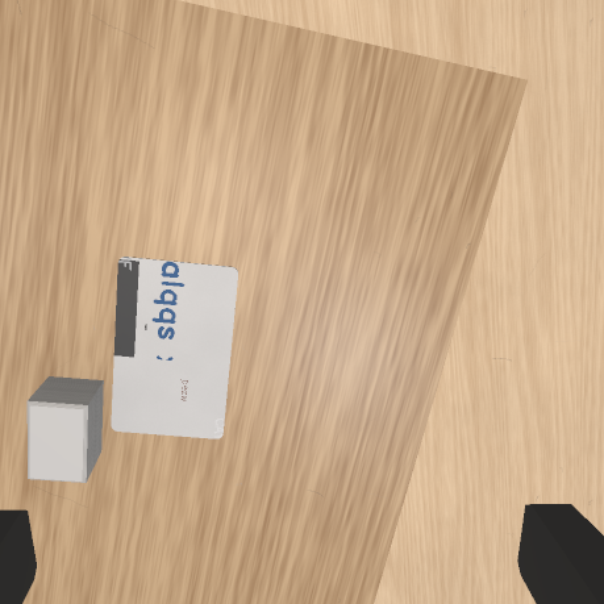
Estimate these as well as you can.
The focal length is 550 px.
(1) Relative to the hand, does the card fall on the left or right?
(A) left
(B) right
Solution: A
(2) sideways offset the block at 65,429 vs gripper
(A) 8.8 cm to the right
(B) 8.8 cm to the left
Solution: B
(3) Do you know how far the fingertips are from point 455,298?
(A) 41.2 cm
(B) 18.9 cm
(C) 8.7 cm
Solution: B
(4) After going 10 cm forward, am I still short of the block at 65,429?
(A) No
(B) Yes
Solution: B
